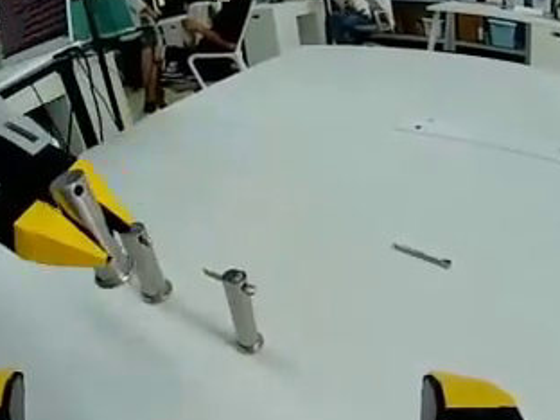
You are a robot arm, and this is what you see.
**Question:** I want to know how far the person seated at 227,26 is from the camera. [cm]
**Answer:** Estimated at 209.9cm.

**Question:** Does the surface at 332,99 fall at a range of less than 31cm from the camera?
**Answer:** No

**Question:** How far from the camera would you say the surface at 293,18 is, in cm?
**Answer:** Looks like 349.8cm.

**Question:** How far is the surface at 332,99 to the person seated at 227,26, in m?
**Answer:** About 1.778m.

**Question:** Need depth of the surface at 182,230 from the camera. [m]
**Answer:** Roughly 0.353m.

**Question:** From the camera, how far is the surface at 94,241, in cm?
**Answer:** Close to 16.8cm.

